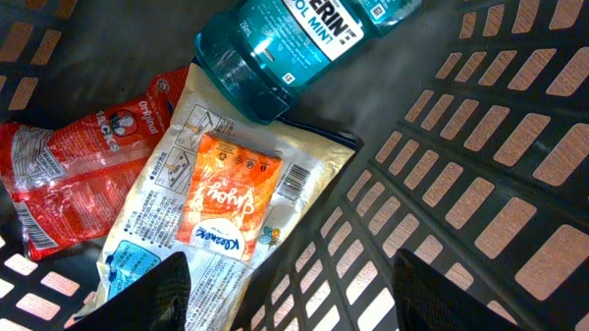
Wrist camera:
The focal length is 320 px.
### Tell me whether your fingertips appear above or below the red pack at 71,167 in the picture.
below

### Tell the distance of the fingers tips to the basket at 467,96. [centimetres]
15.3cm

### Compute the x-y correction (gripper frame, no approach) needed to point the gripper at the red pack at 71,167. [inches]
left by 5.9in, then down by 1.2in

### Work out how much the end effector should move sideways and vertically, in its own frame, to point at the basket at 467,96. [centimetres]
right by 10.3cm, then up by 2.1cm

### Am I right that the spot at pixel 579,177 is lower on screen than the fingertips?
no

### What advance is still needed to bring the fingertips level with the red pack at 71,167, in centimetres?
11.7cm

